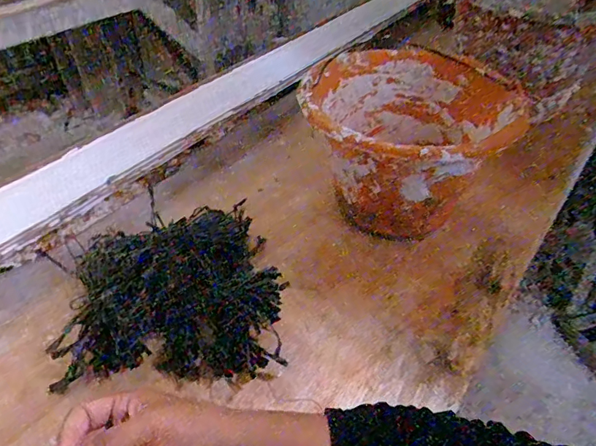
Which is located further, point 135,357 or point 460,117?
point 460,117

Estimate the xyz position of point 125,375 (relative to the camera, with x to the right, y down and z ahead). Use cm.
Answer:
(-16.0, 14.2, 43.5)

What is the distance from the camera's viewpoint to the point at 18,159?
7.133 ft

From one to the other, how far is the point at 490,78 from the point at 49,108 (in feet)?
7.38

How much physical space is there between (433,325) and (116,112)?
7.205 feet

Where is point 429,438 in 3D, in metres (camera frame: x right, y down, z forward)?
(0.105, 0.173, 0.375)

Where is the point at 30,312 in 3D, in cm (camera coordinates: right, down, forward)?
(-28.2, 9.5, 49.3)

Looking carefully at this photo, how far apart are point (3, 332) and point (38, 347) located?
0.156ft

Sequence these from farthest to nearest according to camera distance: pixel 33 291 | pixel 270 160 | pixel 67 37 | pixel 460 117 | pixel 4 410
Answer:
pixel 67 37
pixel 270 160
pixel 460 117
pixel 33 291
pixel 4 410

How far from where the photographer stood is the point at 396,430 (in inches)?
15.16

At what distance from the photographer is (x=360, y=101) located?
0.63 m

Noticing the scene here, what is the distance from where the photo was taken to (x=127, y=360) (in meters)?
0.44

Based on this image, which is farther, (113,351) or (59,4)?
(59,4)

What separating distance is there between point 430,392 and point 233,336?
19.1 centimetres

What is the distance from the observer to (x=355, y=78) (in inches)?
24.12

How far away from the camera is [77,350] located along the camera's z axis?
1.443 feet

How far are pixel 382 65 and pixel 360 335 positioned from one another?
0.35m

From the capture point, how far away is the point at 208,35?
179.8cm

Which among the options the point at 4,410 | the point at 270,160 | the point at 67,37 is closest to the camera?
the point at 4,410

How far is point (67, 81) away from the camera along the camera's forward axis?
224.7cm

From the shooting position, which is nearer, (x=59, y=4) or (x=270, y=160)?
(x=270, y=160)

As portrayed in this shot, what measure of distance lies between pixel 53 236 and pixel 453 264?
0.47 m

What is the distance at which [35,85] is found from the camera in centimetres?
218.4
